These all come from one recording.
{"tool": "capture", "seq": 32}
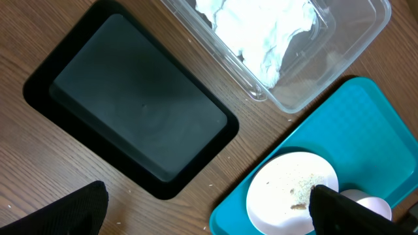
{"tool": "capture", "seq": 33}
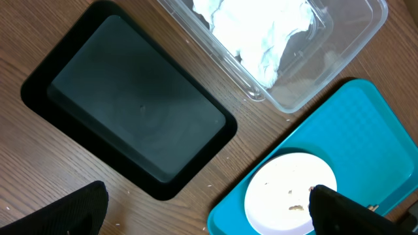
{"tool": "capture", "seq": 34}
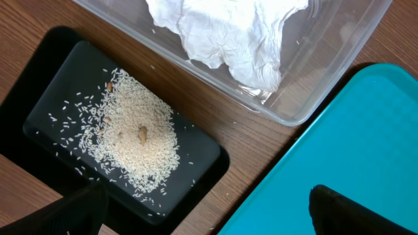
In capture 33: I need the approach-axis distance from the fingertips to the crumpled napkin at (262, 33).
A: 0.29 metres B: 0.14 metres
A
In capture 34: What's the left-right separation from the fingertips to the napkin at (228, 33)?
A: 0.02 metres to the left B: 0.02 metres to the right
B
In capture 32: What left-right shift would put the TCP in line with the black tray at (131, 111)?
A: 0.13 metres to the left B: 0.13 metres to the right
A
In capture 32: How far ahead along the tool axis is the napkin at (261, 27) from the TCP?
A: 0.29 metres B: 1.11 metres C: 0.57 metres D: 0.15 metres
A
